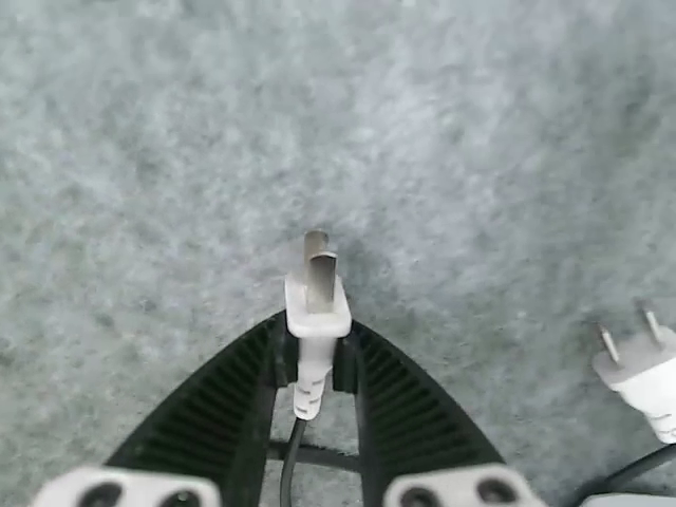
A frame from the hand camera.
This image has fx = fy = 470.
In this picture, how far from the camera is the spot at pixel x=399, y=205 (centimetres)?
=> 12.4 cm
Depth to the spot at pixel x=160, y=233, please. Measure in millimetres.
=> 121 mm
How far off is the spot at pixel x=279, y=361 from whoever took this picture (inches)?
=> 4.4 in
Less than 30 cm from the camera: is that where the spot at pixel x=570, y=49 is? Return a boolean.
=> true
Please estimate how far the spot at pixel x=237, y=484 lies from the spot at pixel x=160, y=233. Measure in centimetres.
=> 6.7 cm
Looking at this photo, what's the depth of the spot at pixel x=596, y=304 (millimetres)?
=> 141 mm
